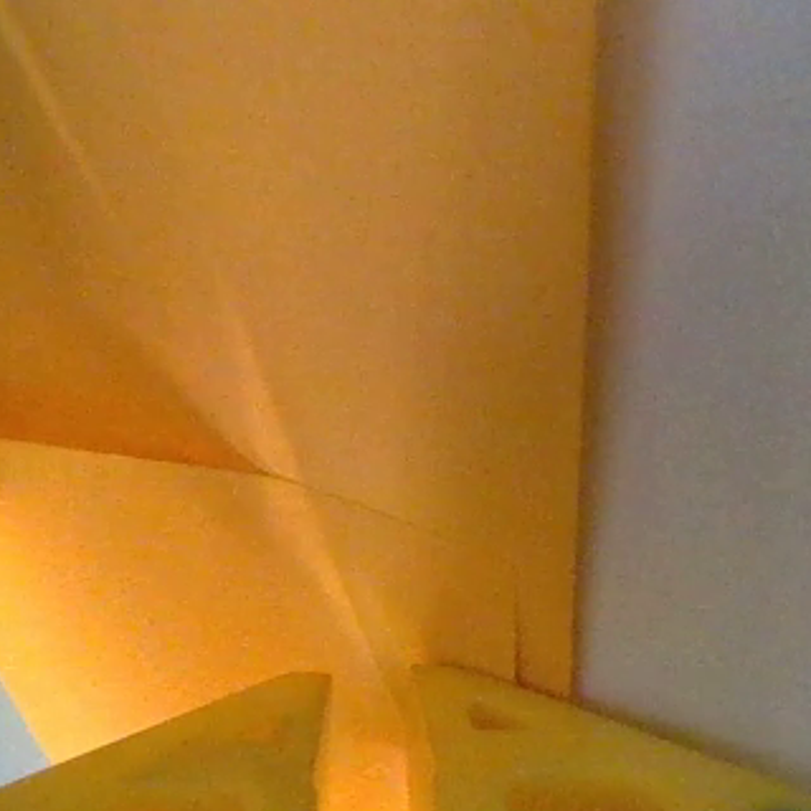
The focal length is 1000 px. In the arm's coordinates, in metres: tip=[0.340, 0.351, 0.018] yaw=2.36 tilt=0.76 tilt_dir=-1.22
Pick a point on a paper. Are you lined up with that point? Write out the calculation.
Paper: pixel (274, 140)
Going straight down, the gripper lands at: (387, 712)
Offset right in the image ≈ -0.011 m
Offset up in the image ≈ 0.054 m
Image right, in the arm's axes = (cos(yaw), sin(yaw)) = (cos(2.36), sin(2.36)) = (-0.710, 0.704)
Image up, in the arm's axes = (-sin(yaw), cos(yaw)) = (-0.704, -0.710)
Move = offset right × image right + offset up × image up = -0.011 × (-0.710, 0.704) + 0.054 × (-0.704, -0.710) = (-0.030, -0.046) m
Goal = tip + move = (0.340, 0.351) + (-0.030, -0.046) = (0.310, 0.305) m
Length of the move = √((-0.030)² + (-0.046)²) = 0.055 m
Lined up (within 0.02 m)? 0.055 ≥ 0.02, so no
